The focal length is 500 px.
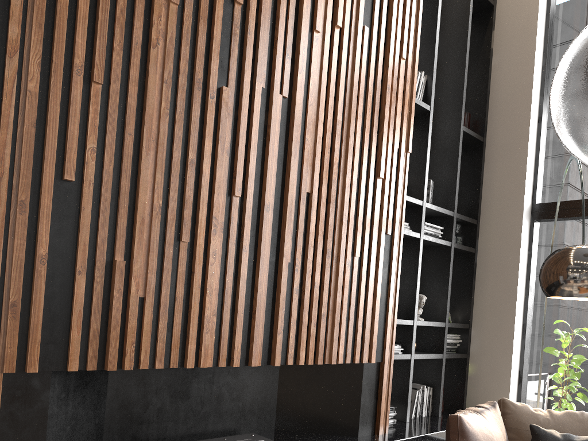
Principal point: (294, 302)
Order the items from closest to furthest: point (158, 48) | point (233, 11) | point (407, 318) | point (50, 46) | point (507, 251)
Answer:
point (50, 46) → point (158, 48) → point (233, 11) → point (407, 318) → point (507, 251)

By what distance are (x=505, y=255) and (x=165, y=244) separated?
11.4ft

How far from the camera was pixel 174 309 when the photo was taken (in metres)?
2.59

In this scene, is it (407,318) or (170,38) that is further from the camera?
(407,318)

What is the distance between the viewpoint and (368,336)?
3.62 metres

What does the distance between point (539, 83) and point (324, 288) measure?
10.7ft

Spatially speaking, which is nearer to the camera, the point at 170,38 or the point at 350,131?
the point at 170,38

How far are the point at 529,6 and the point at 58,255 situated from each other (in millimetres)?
4872

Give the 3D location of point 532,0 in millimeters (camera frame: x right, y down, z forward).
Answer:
(2237, -2833, 4724)

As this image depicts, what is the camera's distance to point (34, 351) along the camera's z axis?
212 centimetres

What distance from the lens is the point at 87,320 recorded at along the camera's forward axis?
2.29 meters

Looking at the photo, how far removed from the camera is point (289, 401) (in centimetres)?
368

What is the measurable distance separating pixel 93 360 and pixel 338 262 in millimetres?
1704

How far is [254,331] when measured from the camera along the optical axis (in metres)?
2.90

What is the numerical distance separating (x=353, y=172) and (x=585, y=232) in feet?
8.08

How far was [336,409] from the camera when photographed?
3.67 meters

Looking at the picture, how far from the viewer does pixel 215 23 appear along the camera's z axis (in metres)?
2.64

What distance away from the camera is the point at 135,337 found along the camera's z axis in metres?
2.45

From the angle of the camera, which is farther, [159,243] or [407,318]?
[407,318]

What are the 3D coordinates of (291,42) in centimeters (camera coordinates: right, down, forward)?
(-1, -156, 302)

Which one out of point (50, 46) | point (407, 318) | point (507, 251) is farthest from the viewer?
point (507, 251)

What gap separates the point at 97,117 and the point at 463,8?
3.97 metres

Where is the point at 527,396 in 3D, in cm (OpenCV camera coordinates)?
(223, 90, 478)
